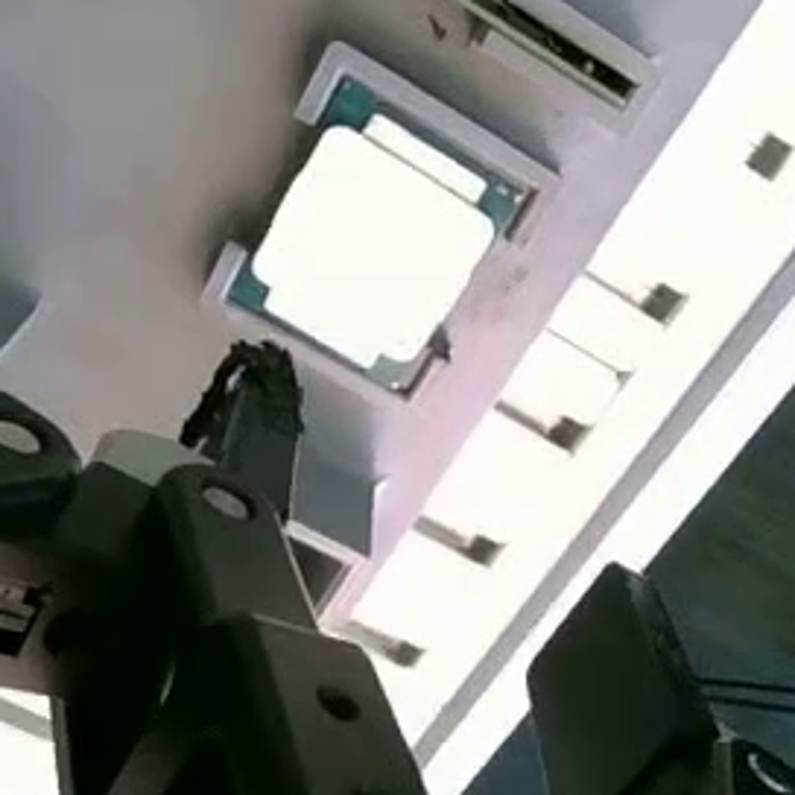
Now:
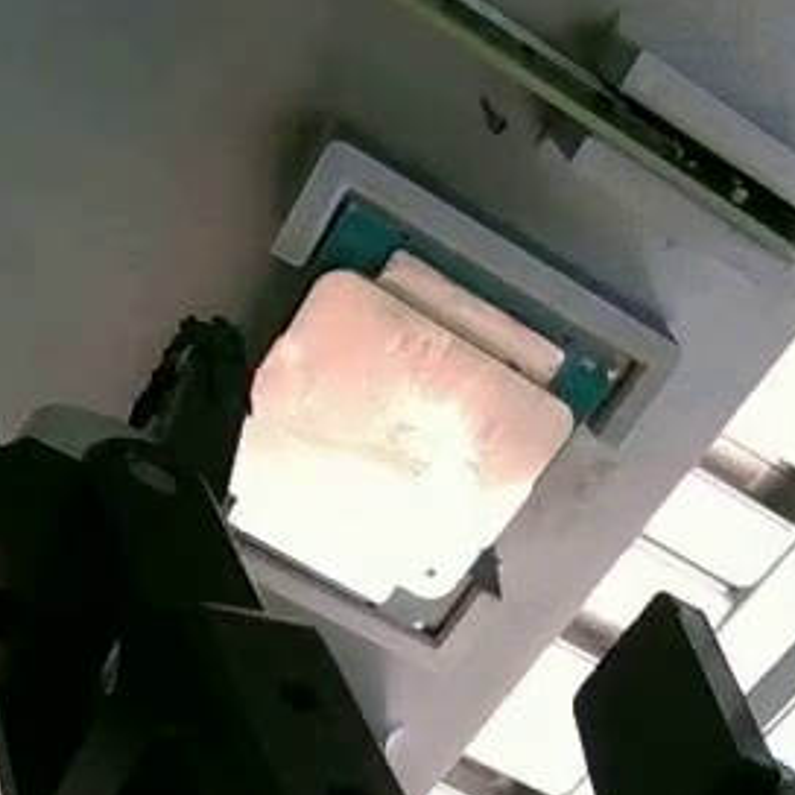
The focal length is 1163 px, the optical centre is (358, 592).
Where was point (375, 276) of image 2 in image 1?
[361, 130]
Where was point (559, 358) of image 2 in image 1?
[482, 185]
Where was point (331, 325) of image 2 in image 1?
[332, 163]
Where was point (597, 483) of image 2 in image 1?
[516, 283]
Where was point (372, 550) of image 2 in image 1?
[362, 322]
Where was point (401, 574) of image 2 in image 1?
[382, 344]
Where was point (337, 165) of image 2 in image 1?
[336, 57]
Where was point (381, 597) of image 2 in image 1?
[368, 363]
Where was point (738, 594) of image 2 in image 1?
[622, 377]
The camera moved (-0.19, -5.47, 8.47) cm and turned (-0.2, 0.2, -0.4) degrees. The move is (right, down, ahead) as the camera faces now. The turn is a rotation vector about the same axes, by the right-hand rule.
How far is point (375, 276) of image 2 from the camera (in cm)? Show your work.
Match in image 1: (361, 130)
Lens distortion: small
Without the rotation = (361, 130) rotated by (0.2, -0.2, 0.4) degrees = (360, 125)
Shift in y = 125 − 276 = -151 px
Pixels from centre = 125 − 592 = -467 px
Depth = (focal length × move down − pixels from centre × move ahead) ÷ shift = (1163 × (-5.47) − (-467) × 8.47) ÷ (-151) = (-6361.61 − (-3955.49)) ÷ (-151) = -2406.12 ÷ (-151) = 15.9 cm
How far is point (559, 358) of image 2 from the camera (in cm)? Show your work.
Match in image 1: (482, 185)
Lens distortion: small
Without the rotation = (482, 185) rotated by (0.2, -0.2, 0.4) degrees = (481, 181)
Shift in y = 181 − 358 = -177 px
Pixels from centre = 181 − 592 = -411 px
Depth = (focal length × move down − pixels from centre × move ahead) ÷ shift = (1163 × (-5.47) − (-411) × 8.47) ÷ (-177) = (-6361.61 − (-3481.17)) ÷ (-177) = -2880.44 ÷ (-177) = 16.3 cm
